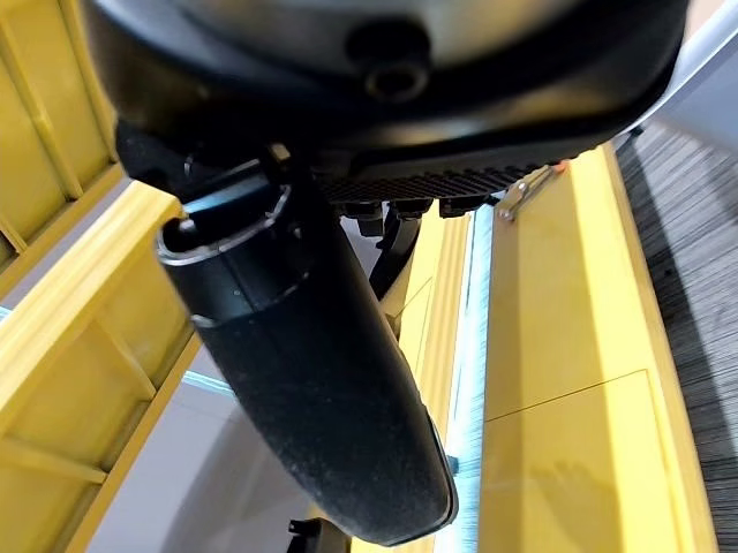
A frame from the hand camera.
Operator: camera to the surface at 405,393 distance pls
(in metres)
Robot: 0.069 m.
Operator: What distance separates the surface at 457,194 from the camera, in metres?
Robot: 0.073 m.
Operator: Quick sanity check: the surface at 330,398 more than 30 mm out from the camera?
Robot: Yes.
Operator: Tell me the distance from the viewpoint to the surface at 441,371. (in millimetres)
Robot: 410 mm.
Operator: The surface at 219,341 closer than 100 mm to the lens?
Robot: Yes.
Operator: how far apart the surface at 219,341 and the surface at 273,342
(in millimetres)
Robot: 9 mm.
